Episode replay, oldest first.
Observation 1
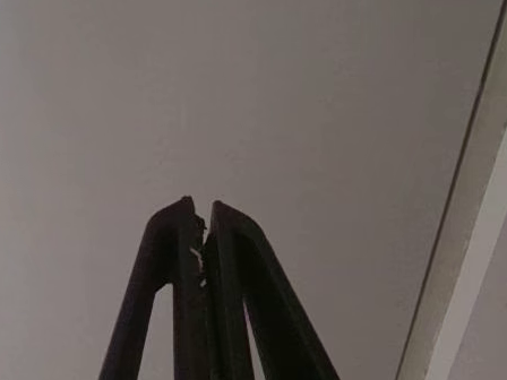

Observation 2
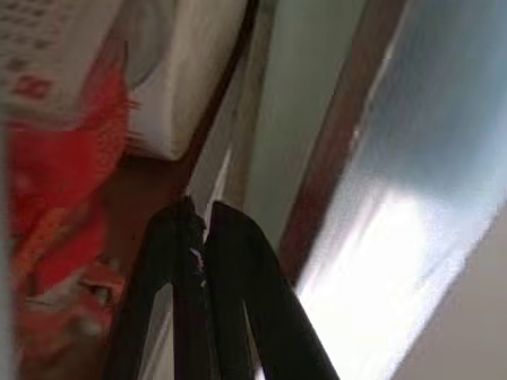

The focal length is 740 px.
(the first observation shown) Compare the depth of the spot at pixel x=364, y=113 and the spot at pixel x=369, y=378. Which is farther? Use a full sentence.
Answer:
Between the spot at pixel x=364, y=113 and the spot at pixel x=369, y=378, the greater distance from the camera belongs to the spot at pixel x=369, y=378.
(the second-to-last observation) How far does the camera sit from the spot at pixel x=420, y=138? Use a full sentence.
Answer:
From the lens, the spot at pixel x=420, y=138 is about 67.5 cm away.
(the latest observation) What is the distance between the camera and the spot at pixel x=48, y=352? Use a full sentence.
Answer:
The distance between the lens and the spot at pixel x=48, y=352 is 43.9 cm.
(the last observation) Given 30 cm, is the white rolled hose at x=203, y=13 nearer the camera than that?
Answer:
No
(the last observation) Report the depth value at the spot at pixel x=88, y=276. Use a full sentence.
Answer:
The camera sees the spot at pixel x=88, y=276 at a depth of 44.5 cm.
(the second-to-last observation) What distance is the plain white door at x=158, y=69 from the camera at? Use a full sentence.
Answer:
The distance between the lens and the plain white door at x=158, y=69 is 59.6 cm.
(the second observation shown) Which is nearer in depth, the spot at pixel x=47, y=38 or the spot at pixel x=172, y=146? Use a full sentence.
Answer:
Of the spot at pixel x=47, y=38 and the spot at pixel x=172, y=146, the lower depth value goes to the spot at pixel x=47, y=38.
